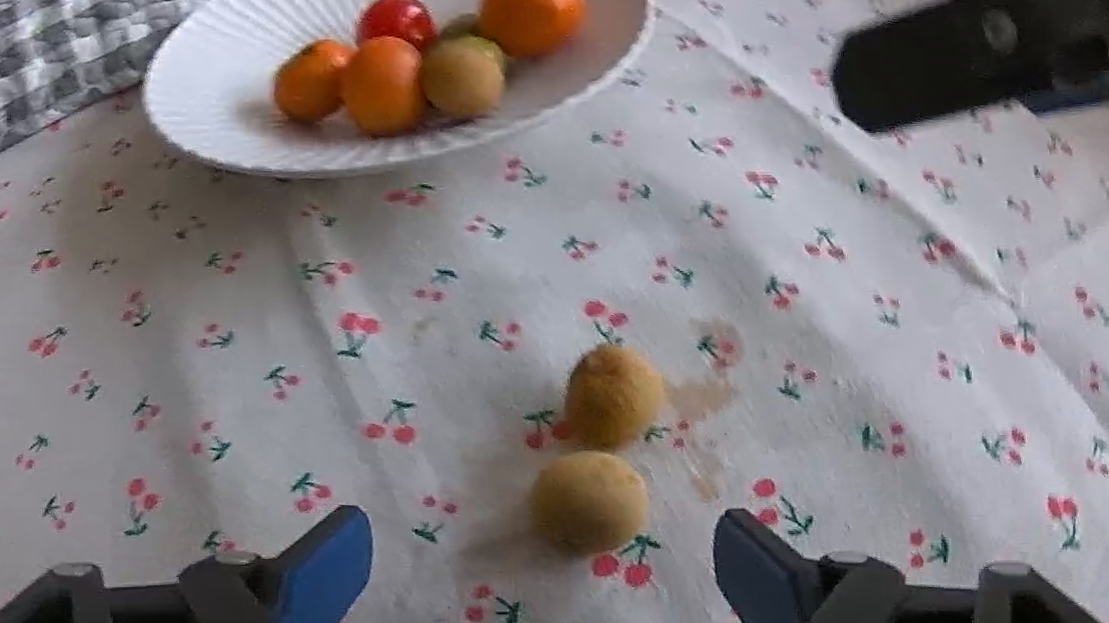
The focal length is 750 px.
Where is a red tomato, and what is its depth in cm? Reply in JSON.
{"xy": [396, 13], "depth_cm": 29.1}
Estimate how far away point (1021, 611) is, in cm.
7.8
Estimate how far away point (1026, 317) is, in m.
0.217
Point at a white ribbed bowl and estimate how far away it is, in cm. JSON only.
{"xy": [207, 86], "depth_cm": 27.7}
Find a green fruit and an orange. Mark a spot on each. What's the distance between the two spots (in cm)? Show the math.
Green fruit: at (463, 81), depth: about 24.7 cm
Orange: at (530, 9), depth: about 26.6 cm
Offset across the image: about 4.4 cm
Depth offset = 26.6 - 24.7 = 1.9 cm
Total distance = sqrt(offset across the image^2 + depth offset^2) = sqrt(4.4^2 + 1.9^2) = 4.8 cm
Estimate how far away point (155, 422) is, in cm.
20.9
